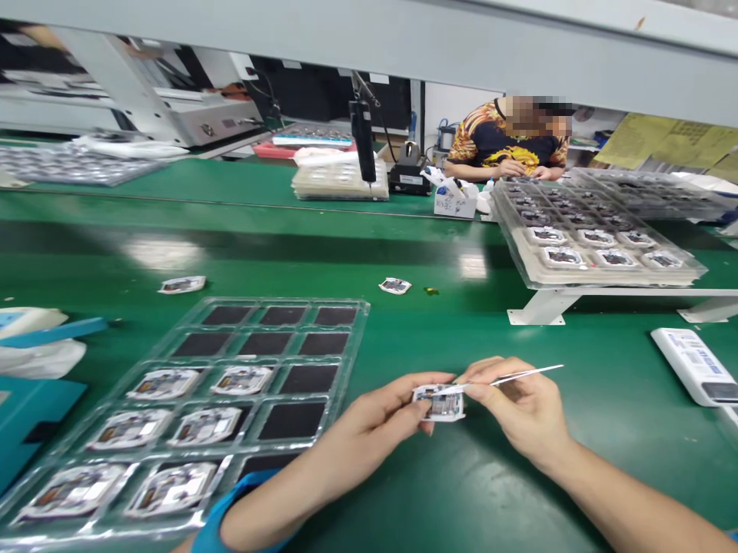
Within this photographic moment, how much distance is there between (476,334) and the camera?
13.97 inches

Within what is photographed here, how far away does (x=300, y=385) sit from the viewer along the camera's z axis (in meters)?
0.359

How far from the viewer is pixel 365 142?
1.911ft

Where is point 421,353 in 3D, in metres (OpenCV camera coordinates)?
(0.074, 0.149, 0.354)

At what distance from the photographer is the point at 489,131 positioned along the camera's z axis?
841 mm

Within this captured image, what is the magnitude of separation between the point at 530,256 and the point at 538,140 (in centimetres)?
101.4

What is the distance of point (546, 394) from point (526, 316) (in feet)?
0.710

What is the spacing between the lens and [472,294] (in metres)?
0.421

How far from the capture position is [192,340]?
0.442 meters

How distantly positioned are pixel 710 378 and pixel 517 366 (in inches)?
13.83

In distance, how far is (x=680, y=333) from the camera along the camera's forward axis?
24.3 cm

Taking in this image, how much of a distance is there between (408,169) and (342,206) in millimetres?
233

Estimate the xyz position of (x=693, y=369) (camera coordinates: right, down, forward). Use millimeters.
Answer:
(452, 185, 206)

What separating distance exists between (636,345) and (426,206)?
2.183ft

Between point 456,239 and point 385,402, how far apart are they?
0.609 metres

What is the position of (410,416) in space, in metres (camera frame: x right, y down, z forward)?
(0.033, 0.152, 0.202)

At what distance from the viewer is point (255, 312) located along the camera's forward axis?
0.465 meters

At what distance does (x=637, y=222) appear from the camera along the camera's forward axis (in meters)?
0.267
